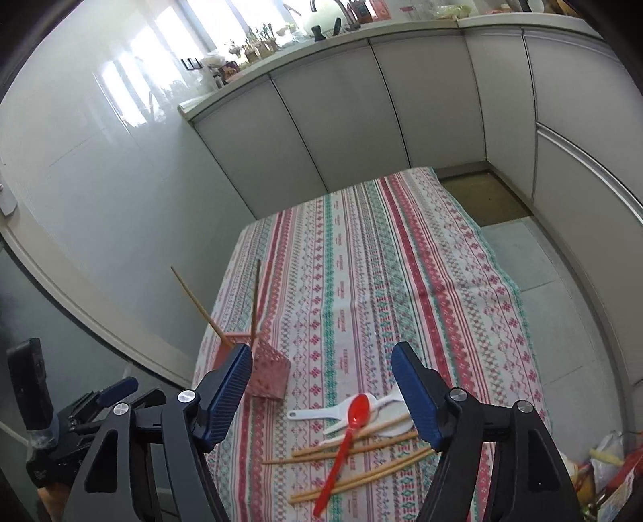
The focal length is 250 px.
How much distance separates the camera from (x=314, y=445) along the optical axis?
295 mm

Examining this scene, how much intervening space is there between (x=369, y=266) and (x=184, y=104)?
1.068 m

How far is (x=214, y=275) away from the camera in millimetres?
859

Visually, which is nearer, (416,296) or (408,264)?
(416,296)

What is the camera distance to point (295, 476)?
27.0 centimetres

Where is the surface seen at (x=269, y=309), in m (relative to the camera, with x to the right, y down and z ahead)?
(-0.109, 0.055, 0.498)

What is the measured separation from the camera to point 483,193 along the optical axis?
897 mm

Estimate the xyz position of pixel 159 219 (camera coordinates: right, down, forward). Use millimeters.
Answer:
(-517, -198, 639)

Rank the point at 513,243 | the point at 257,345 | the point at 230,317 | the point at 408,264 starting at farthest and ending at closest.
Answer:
1. the point at 513,243
2. the point at 230,317
3. the point at 408,264
4. the point at 257,345

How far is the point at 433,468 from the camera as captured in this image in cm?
21.9

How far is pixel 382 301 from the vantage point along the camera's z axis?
0.398 m

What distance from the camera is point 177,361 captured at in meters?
0.484

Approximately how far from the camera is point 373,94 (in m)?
0.751

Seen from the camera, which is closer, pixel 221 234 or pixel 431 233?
pixel 431 233

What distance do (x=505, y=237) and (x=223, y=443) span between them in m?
1.036

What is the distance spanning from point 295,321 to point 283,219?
36.2 cm

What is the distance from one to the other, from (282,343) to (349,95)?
36.23 inches
